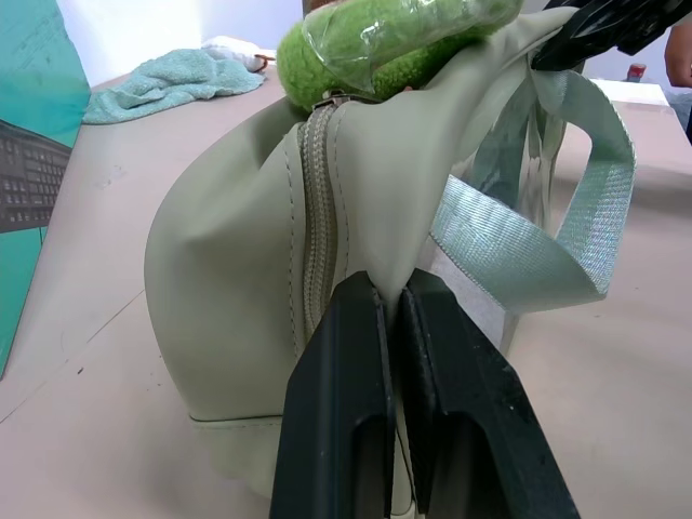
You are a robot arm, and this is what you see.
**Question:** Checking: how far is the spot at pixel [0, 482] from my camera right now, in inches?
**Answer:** 7 inches

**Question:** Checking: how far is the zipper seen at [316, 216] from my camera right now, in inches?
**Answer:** 4 inches

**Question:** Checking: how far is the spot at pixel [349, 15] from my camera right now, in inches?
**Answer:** 4 inches

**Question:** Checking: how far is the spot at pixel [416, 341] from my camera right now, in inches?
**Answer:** 3 inches

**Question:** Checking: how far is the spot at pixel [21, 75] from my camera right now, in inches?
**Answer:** 15 inches

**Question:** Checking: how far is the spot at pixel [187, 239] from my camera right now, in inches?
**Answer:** 4 inches

